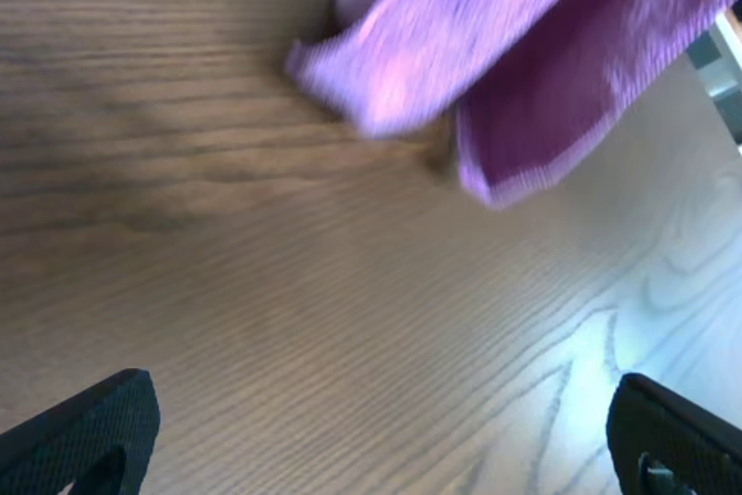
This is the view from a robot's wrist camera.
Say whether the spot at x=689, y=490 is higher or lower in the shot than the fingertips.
lower
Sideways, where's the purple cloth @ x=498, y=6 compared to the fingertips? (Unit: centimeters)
right 5.5 cm
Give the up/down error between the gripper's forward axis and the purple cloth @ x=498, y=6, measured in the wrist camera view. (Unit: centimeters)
up 6.1 cm
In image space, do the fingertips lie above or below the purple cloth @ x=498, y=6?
below
